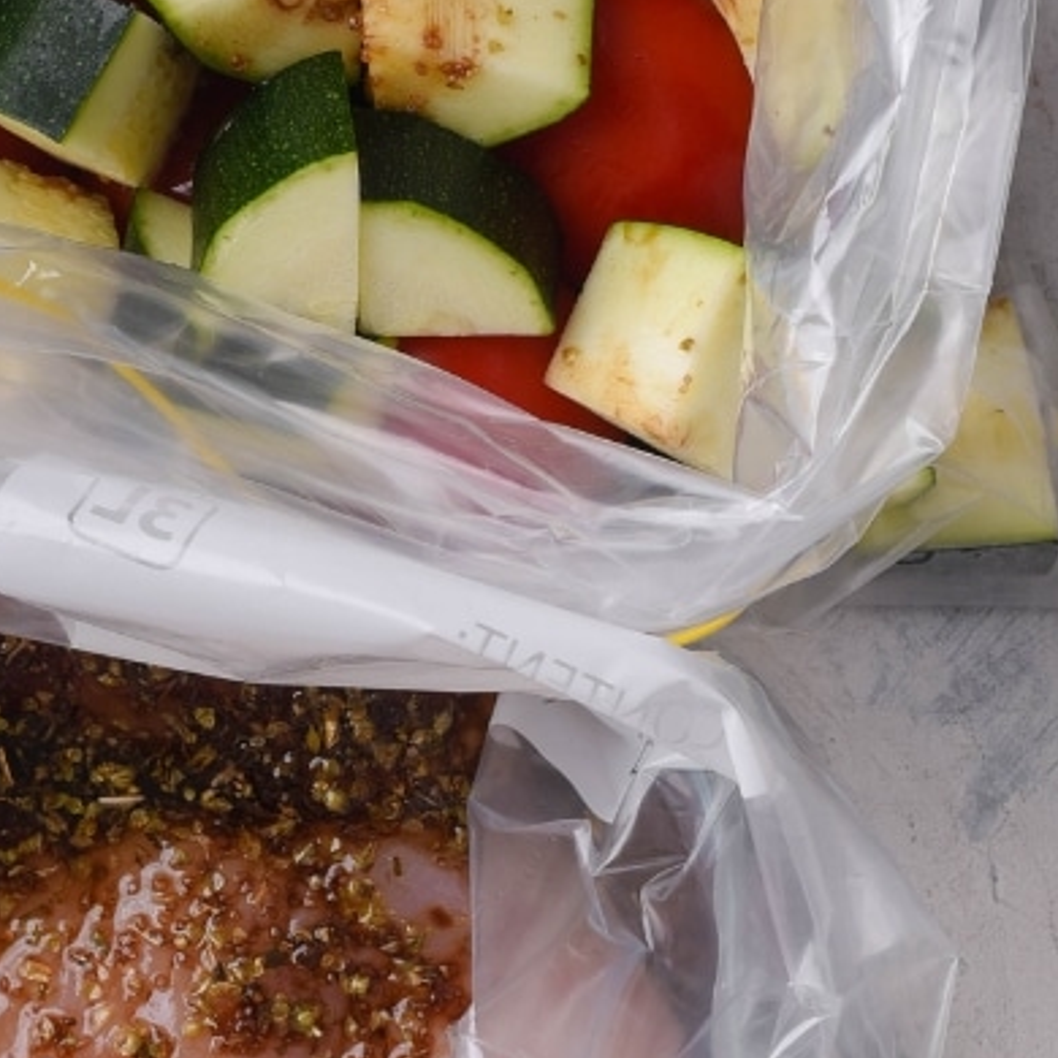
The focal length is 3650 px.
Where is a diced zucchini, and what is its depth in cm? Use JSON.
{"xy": [283, 196], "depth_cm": 40.9}
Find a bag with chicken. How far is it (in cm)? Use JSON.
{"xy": [61, 1032], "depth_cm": 45.4}
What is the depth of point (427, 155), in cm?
41.5
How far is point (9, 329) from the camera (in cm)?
41.9
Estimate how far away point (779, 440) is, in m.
0.418
